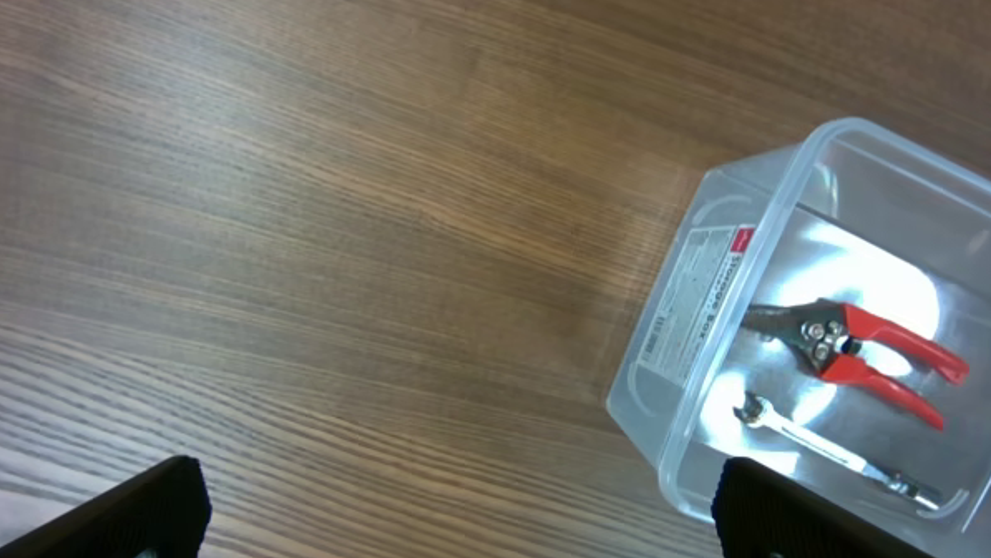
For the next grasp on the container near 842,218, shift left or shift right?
Should be right.
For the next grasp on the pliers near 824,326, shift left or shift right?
Should be right.
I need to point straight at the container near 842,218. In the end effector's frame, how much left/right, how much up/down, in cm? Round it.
Go 24 cm right and 3 cm down.
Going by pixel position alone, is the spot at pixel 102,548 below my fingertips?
Yes.
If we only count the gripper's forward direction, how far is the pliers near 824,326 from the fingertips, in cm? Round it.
Something like 22 cm.
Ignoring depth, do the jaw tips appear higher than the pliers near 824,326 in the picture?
No.
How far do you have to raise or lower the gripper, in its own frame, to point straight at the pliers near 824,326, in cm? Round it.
Move the gripper 9 cm down.
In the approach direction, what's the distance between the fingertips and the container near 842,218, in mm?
Around 251 mm to go.
